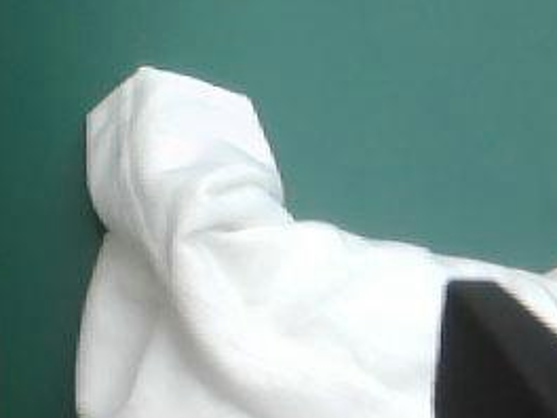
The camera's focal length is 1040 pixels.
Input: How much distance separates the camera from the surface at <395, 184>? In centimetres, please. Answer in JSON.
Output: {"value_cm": 34.8}
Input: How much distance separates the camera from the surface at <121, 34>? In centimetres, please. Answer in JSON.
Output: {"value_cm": 35.0}
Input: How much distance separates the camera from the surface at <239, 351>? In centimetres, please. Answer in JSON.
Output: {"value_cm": 29.3}
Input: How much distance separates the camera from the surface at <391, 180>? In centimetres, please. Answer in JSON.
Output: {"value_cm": 34.8}
